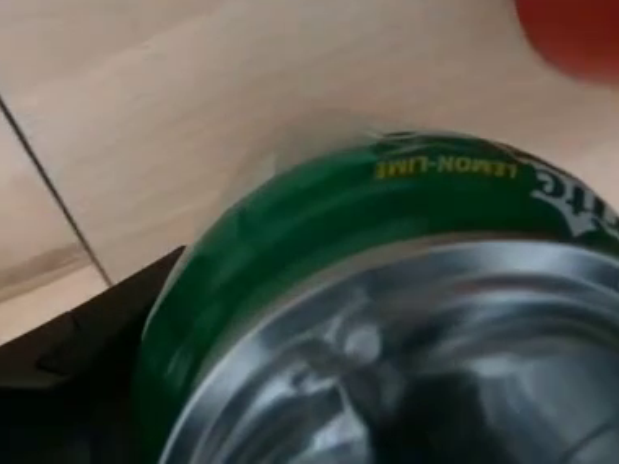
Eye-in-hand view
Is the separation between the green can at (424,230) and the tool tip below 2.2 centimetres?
No.

